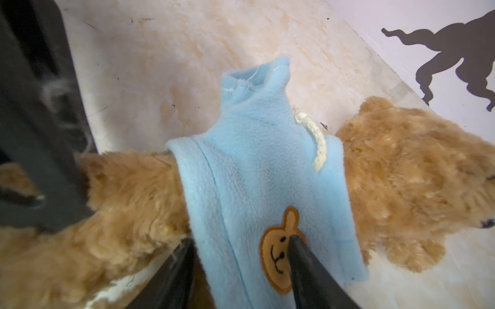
Operator: If the gripper slid straight sideways into the teddy bear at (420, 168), which side of the teddy bear, as the camera sees it, would not take the hit, right or left?
Robot: right
Operator: Is the claim 'the teddy bear is not on the left side of the photo' correct?
Robot: yes
